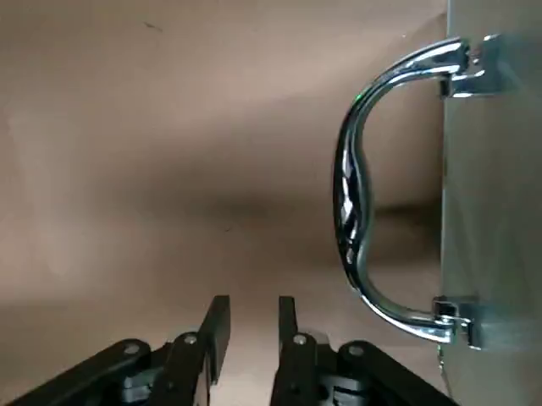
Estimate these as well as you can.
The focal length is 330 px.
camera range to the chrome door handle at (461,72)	176mm
